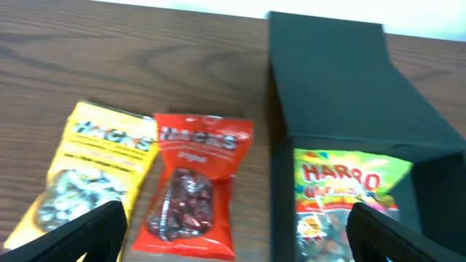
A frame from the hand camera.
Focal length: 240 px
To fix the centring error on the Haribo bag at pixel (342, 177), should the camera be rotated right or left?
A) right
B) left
A
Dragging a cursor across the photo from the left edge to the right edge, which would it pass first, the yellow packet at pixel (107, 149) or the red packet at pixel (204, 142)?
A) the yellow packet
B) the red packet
A
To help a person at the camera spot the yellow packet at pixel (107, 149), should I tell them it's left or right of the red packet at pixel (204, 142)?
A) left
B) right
A
